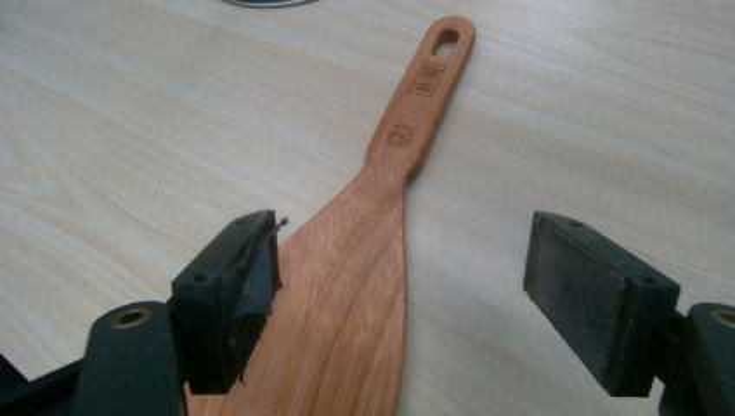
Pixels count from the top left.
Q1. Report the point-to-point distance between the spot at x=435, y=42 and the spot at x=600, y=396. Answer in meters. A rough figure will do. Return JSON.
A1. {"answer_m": 0.16}

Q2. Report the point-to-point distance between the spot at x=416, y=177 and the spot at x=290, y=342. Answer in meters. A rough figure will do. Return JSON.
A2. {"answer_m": 0.08}

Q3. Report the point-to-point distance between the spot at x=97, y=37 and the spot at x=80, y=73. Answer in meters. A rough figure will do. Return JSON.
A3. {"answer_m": 0.03}

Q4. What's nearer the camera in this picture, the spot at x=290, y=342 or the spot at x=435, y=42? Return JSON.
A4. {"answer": "spot at x=290, y=342"}

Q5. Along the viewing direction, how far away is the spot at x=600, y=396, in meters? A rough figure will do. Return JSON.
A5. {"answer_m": 0.12}

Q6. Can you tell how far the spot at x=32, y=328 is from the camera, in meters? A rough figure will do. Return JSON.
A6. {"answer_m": 0.16}

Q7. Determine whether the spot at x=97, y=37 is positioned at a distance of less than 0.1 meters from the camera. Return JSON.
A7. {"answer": false}

